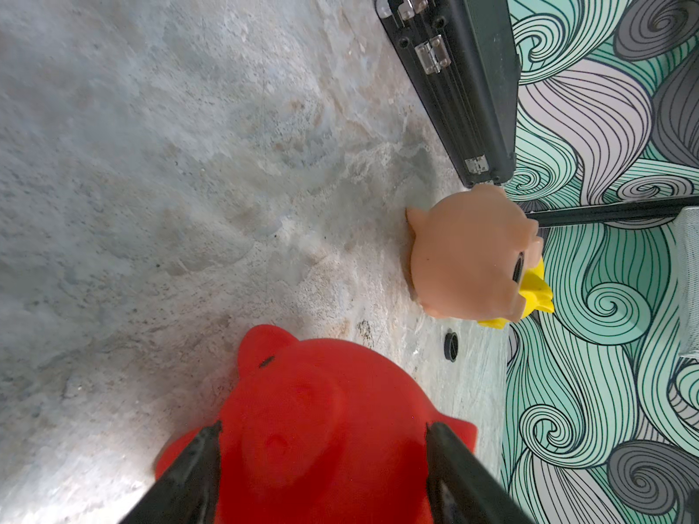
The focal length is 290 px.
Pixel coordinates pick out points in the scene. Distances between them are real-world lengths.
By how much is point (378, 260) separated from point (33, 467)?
0.781ft

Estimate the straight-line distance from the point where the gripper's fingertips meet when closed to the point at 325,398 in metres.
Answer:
0.010

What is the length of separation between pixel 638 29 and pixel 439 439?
2.101ft

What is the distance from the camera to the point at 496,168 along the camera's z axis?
422mm

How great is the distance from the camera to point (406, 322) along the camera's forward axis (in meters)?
0.317

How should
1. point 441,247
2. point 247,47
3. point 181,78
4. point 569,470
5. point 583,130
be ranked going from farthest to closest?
1. point 569,470
2. point 583,130
3. point 441,247
4. point 247,47
5. point 181,78

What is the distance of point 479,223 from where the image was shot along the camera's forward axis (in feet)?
0.874

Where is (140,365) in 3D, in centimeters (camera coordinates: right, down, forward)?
(-9.0, 4.2, 11.6)

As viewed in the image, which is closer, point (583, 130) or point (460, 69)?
point (460, 69)

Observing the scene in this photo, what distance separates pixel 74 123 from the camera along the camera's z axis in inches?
3.96

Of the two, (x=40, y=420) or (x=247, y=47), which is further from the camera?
(x=247, y=47)

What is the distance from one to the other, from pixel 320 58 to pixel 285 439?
22.4 cm

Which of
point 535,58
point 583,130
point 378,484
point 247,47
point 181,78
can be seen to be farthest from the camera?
point 583,130

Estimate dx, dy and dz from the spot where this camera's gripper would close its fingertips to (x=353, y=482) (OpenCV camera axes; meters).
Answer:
(0.011, 0.007, -0.009)

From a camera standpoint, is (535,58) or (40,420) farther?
(535,58)

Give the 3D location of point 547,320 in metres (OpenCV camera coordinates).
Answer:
(0.496, 0.141, 0.800)

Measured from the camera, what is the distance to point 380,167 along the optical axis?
0.903 feet

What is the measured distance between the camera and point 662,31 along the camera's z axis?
0.466 m

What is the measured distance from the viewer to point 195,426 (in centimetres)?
13.5

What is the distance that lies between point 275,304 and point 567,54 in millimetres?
602

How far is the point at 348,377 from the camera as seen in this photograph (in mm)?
105

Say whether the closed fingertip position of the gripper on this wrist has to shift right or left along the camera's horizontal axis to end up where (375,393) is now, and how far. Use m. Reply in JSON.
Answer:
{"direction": "right", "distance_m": 0.019}

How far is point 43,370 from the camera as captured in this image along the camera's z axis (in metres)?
0.092

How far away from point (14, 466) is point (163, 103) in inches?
5.54

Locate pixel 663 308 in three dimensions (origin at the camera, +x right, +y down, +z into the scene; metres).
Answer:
(0.677, 0.094, 0.715)

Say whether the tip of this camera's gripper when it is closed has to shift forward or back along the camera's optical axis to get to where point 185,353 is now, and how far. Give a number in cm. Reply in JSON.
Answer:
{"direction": "forward", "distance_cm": 3.8}

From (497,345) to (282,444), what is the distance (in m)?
0.673
